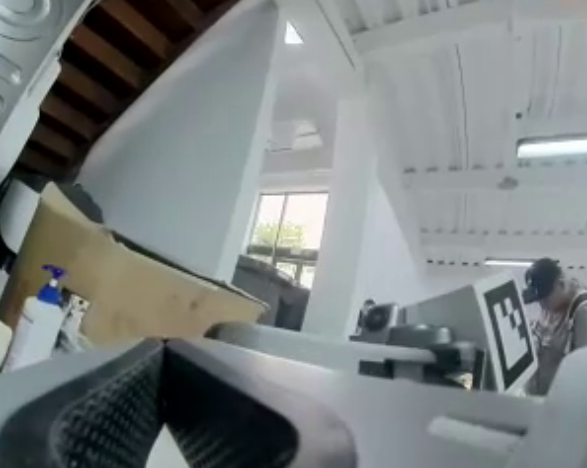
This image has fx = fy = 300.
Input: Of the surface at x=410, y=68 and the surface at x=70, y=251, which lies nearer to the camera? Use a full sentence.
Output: When the surface at x=410, y=68 and the surface at x=70, y=251 are compared by distance to the camera, the closer is the surface at x=70, y=251.
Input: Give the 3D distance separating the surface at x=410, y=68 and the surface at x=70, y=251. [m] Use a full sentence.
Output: Going straight from the surface at x=410, y=68 to the surface at x=70, y=251 covers 2.48 m.
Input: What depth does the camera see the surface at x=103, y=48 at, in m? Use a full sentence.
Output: The distance between the lens and the surface at x=103, y=48 is 1.34 m.
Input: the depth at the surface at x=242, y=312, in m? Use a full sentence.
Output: The surface at x=242, y=312 lies at roughly 0.79 m from the camera.
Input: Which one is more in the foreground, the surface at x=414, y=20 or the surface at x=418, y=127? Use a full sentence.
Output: Comparing the surface at x=414, y=20 and the surface at x=418, y=127, the smaller distance from the camera belongs to the surface at x=414, y=20.
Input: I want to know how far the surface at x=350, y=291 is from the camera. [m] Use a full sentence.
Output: Looking through the camera, the surface at x=350, y=291 is about 1.76 m away.
